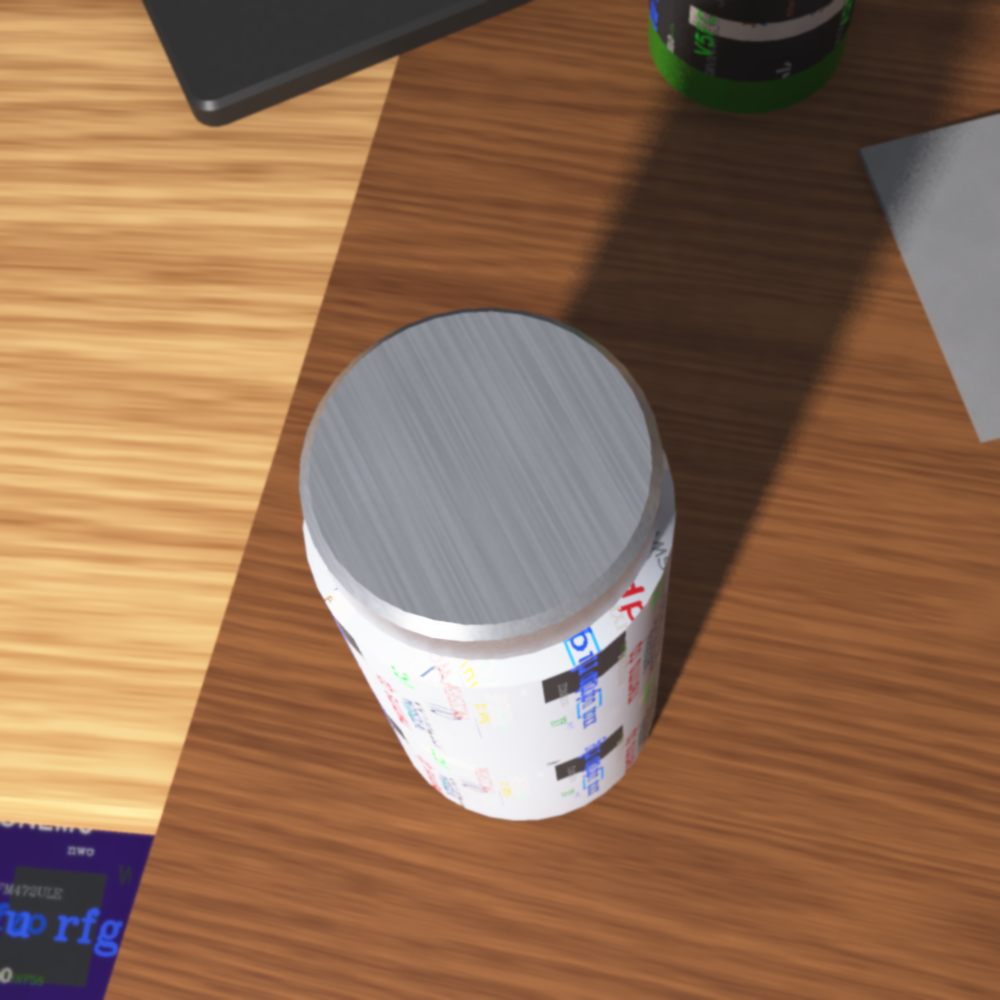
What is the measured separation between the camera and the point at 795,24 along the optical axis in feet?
1.362

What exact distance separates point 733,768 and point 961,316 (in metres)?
0.144

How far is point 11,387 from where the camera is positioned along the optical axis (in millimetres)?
432

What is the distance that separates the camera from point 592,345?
25.9 centimetres

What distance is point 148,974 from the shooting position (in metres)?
0.363

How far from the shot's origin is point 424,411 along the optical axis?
0.256 m

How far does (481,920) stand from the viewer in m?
0.363

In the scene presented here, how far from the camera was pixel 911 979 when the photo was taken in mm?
351

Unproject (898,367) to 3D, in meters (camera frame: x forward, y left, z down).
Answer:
(0.413, -0.111, -0.037)

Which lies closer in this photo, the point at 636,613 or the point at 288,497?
the point at 636,613

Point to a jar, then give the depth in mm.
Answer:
(496, 552), 245 mm

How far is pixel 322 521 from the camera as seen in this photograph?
250mm

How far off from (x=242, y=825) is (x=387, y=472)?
0.518 ft

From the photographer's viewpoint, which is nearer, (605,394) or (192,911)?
(605,394)

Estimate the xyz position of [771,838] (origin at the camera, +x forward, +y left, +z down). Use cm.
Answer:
(36.6, -6.7, 8.3)

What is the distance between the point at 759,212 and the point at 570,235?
0.056 metres

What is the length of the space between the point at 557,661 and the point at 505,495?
31 mm

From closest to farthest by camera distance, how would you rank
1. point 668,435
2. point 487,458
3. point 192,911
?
point 487,458, point 192,911, point 668,435
